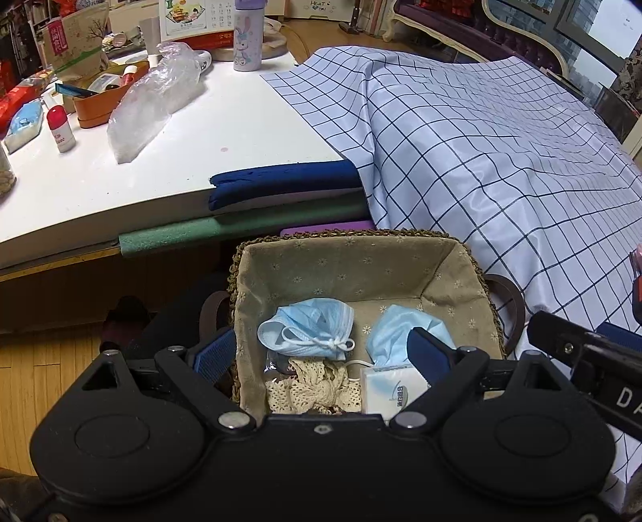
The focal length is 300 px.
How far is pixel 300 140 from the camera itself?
1.305 feet

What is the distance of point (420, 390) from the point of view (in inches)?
9.38

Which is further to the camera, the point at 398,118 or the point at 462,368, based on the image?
the point at 398,118

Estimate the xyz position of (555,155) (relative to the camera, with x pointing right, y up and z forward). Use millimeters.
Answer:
(380, 174, 361)

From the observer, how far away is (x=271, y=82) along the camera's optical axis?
1.653 ft

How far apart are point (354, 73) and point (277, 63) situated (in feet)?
0.806

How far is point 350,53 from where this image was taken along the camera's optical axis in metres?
0.470

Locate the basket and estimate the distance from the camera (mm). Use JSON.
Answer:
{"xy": [474, 281], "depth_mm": 265}

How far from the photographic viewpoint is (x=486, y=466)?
4.0 cm

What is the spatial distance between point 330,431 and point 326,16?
2874 mm

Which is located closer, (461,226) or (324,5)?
(461,226)

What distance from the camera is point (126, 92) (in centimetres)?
36.4

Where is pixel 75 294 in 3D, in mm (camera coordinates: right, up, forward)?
(-532, -69, 475)

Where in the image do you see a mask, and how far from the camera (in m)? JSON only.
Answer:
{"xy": [307, 327], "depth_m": 0.256}

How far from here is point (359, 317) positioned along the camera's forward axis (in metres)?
0.322

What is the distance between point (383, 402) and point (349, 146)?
32.1 centimetres

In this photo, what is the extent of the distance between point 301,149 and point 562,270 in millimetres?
348

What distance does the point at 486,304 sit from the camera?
251 millimetres
